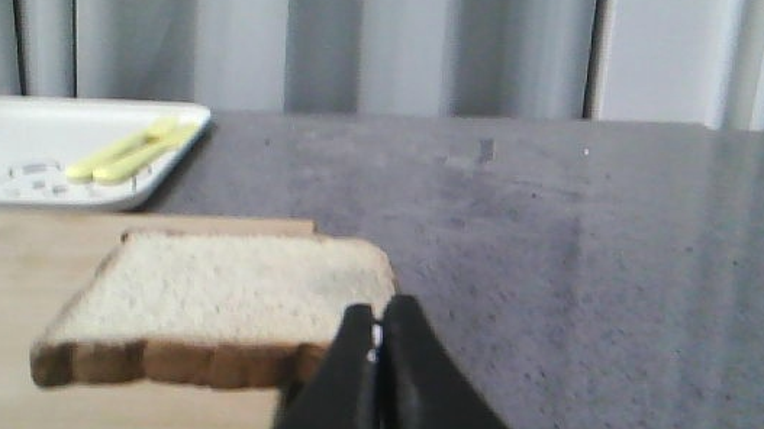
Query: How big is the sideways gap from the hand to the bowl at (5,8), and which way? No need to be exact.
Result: I'd need a view that shows the bowl, and this one doesn't.
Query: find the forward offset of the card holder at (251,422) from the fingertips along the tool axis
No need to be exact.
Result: I'd need a view that shows the card holder, and this one doesn't.
